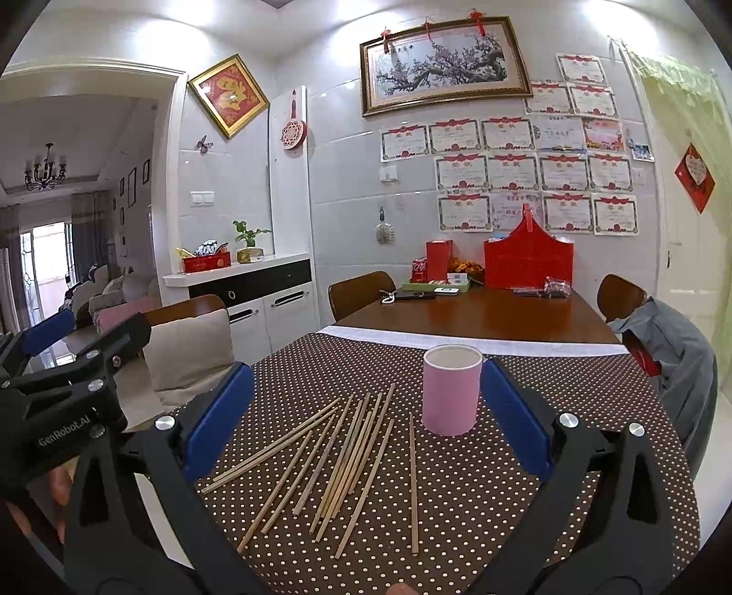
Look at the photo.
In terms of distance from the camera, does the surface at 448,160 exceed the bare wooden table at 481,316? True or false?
True
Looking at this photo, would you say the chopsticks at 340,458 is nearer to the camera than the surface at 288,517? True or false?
False
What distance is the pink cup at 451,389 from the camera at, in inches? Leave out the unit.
13.2
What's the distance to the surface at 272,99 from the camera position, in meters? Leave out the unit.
1.731
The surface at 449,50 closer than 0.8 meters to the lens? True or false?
False
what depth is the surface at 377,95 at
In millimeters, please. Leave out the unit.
1405
